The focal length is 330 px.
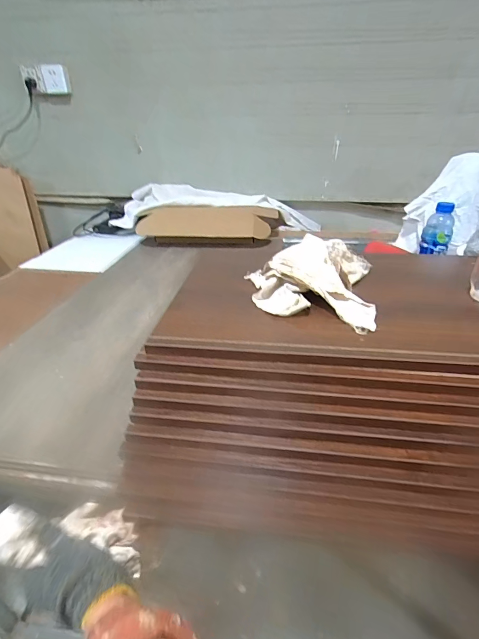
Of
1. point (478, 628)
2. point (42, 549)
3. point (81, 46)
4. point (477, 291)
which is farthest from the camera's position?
point (81, 46)

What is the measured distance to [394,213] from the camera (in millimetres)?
1321

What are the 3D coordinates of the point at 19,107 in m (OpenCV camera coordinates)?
(-0.916, -0.885, 1.384)

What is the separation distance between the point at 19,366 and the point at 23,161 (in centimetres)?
133.6

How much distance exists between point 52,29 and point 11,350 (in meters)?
1.338

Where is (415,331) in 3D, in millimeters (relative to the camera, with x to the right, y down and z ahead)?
(229, 15, 431)

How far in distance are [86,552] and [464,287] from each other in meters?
0.625

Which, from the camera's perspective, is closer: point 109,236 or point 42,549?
point 42,549

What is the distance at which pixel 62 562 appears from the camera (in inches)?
12.47

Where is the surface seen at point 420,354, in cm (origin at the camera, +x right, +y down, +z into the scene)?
(20.8, 4.1, 38.2)

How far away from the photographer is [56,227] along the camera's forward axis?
1.639 m

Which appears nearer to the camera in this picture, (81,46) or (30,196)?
(81,46)

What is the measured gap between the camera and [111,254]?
134.8cm

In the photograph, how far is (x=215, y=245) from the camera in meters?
1.195

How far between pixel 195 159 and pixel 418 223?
1141mm

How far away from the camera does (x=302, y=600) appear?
99.6cm

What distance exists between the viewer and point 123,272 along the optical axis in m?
1.019

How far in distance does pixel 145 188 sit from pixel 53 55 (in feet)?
1.991

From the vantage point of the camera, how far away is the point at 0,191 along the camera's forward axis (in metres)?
1.387

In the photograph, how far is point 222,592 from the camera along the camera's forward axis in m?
1.021

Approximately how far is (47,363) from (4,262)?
4.330 feet

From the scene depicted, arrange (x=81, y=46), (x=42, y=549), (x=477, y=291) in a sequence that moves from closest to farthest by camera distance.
(x=42, y=549)
(x=477, y=291)
(x=81, y=46)

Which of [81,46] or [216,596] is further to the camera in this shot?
[81,46]
